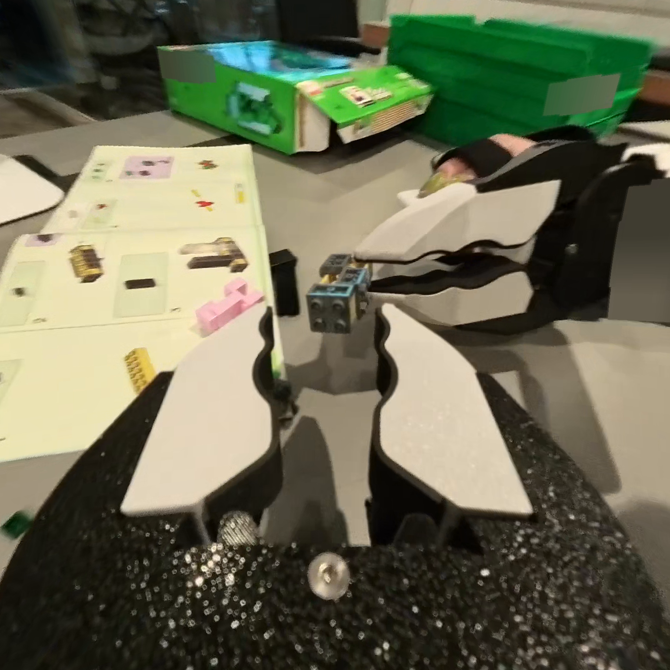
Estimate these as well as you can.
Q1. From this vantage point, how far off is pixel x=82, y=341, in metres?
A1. Approx. 0.208 metres.

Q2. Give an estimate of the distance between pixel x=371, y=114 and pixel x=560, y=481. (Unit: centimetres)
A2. Approx. 43.9 centimetres.

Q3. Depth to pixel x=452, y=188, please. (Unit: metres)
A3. Approx. 0.150 metres.

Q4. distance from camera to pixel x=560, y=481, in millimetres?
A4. Approx. 68 millimetres.

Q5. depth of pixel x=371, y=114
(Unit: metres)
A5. Approx. 0.404 metres.

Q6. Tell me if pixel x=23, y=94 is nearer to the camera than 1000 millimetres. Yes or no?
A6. No.

